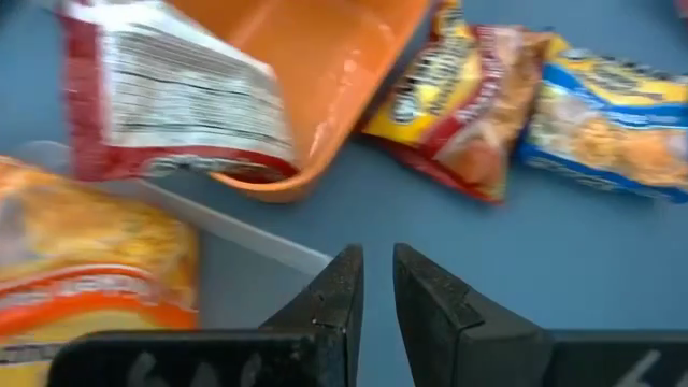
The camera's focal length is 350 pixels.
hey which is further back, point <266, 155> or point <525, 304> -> point <525, 304>
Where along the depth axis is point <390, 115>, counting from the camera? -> ~23.3 centimetres
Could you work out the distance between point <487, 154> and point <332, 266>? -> ~18.1 centimetres
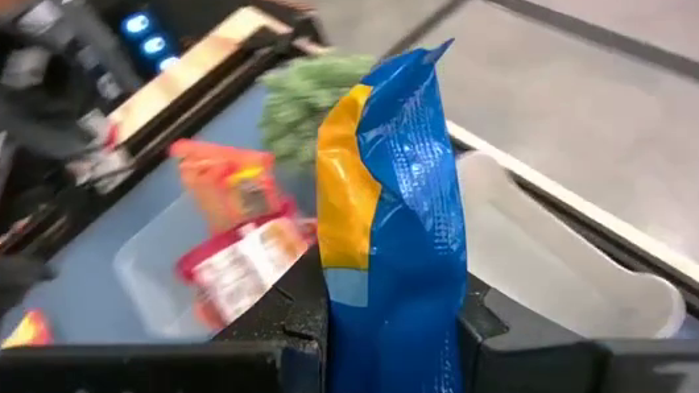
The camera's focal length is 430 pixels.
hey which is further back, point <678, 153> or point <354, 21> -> point <354, 21>
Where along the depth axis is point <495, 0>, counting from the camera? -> ~189.7 centimetres
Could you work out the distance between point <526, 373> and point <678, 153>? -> ~162.0 centimetres
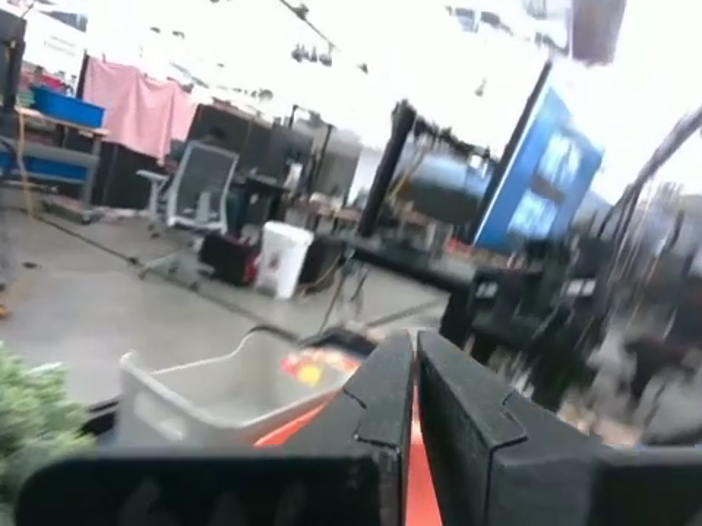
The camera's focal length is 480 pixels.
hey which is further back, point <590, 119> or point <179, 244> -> point <179, 244>
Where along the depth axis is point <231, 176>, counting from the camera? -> ~409.3 centimetres
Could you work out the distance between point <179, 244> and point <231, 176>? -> ~120.6 centimetres
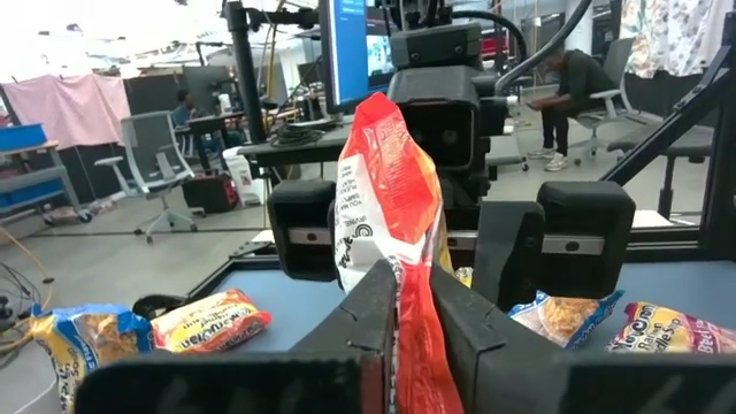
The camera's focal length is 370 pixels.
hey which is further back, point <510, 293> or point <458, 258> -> point <458, 258>
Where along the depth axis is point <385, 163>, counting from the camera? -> ~11.8 centimetres
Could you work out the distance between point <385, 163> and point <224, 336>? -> ~40.3 centimetres
